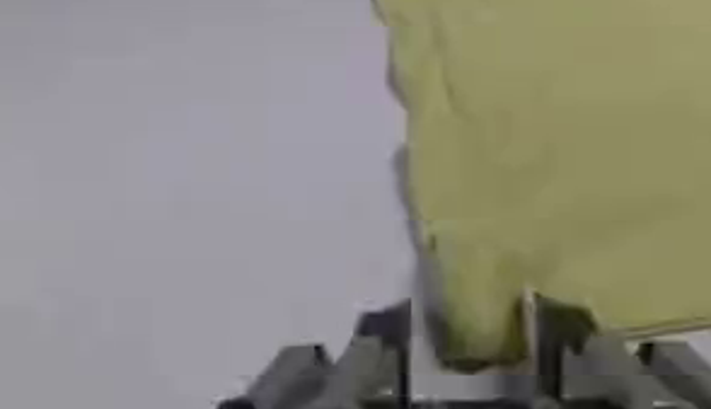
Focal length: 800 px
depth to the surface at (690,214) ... 25.7 centimeters.
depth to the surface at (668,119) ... 30.6 centimeters.
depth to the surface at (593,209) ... 26.5 centimeters.
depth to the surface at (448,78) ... 35.2 centimeters.
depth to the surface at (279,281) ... 25.7 centimeters.
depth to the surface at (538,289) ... 23.8 centimeters.
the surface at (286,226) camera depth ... 28.0 centimeters.
